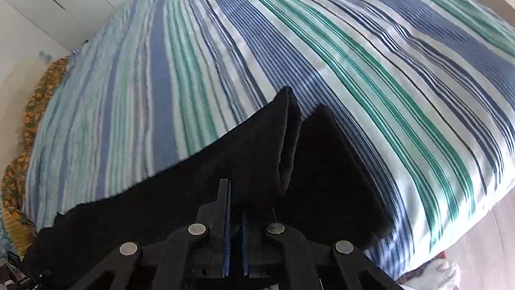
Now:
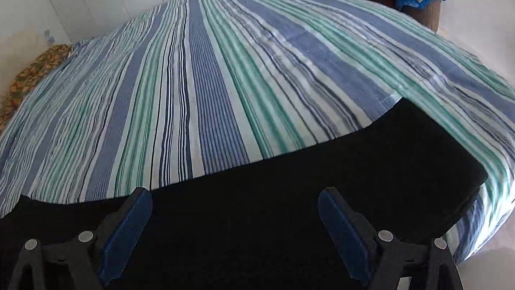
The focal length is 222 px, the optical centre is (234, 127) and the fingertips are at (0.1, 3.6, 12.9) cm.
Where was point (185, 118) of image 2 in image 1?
[145, 128]
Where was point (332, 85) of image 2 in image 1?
[256, 70]
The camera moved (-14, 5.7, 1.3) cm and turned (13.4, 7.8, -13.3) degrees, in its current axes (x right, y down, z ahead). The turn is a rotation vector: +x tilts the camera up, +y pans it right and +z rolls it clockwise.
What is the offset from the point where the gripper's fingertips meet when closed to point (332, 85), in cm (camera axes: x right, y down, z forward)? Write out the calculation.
Match in image 1: (256, 70)
Lens distortion: too large to triangulate
Estimated depth ≈ 29.0 cm
Right of the camera ≈ 13.9 cm
Down from the camera ≈ -5.9 cm
From the fingertips = (right, down, depth) - fingertips = (13.9, -5.9, 29.0) - (0.1, 3.6, 12.9) = (13.8, -9.5, 16.1) cm
Between the fingers? no
